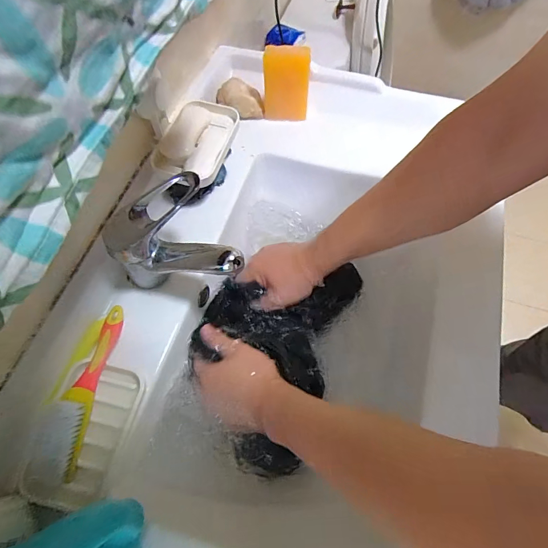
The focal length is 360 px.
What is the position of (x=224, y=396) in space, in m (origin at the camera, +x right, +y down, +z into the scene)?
(-0.056, 0.140, 0.415)

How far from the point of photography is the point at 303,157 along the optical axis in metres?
0.607

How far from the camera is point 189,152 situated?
18.89 inches

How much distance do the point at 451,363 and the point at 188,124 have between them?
45.4cm

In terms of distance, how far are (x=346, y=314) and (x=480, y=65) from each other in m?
1.161

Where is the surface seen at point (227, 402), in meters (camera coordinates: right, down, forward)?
(-0.053, 0.145, 0.412)

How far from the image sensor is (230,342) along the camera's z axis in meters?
0.439

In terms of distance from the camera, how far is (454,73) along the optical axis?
4.033ft

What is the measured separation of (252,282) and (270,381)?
0.476ft

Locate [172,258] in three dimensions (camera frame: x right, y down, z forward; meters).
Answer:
(-0.111, -0.016, 0.395)

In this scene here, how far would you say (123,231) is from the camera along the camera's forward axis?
36.0 centimetres

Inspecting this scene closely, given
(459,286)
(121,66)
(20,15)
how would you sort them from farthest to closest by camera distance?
1. (459,286)
2. (121,66)
3. (20,15)

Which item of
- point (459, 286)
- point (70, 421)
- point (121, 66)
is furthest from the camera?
point (459, 286)

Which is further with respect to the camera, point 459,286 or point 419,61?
point 419,61

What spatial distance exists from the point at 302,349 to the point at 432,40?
1.205 m

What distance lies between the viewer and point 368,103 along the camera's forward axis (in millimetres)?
576

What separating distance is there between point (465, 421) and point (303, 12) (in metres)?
0.972

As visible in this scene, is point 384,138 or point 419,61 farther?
point 419,61

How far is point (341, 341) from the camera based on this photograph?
517 mm

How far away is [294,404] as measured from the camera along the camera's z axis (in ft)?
1.179

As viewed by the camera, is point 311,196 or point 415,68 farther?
point 415,68

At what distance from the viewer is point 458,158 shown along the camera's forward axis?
331mm

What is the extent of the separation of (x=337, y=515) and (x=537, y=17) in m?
1.459
